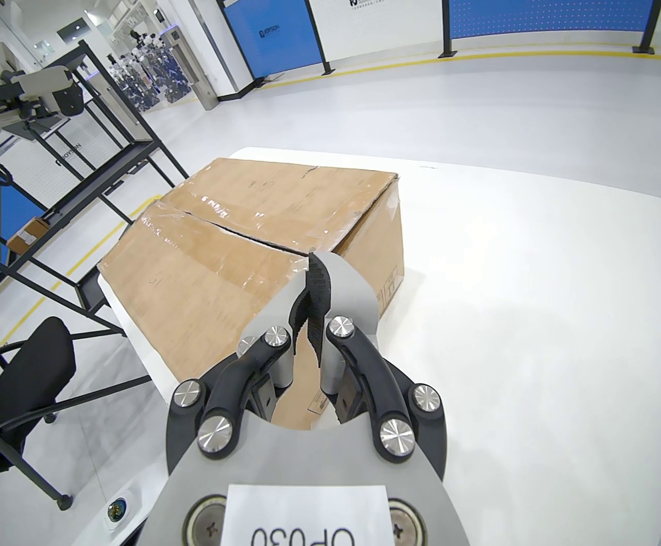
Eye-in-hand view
Query: If I'm looking through this camera, how far away is the point at [217, 138] (meters)? Roughly is fine.
Result: 2.9
Query: From this vantage point, how far off is the point at [244, 112] (meters)? Roughly is fine.
Result: 3.2
Query: How far away from the viewer does the point at [557, 481] sit (meters)? Roughly is fine.
Result: 0.2
Query: Is the point at [163, 101] less than 7.8 m out from the lens?
Result: Yes.
